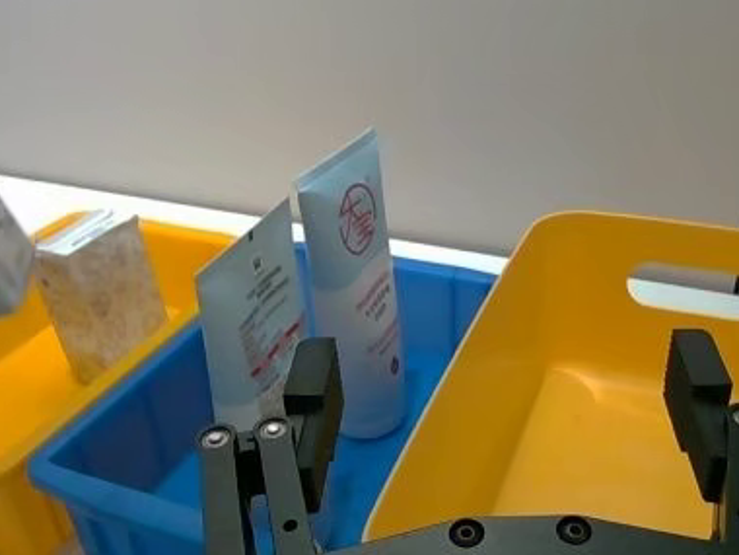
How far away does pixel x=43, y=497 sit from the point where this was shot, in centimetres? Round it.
39 centimetres.

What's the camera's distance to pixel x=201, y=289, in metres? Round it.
0.30 metres.

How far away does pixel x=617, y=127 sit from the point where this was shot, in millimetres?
548 millimetres.

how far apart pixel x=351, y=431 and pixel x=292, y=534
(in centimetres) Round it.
32 centimetres.

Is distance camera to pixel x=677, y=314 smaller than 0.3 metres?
No.

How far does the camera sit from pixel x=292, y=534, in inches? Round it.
6 inches.

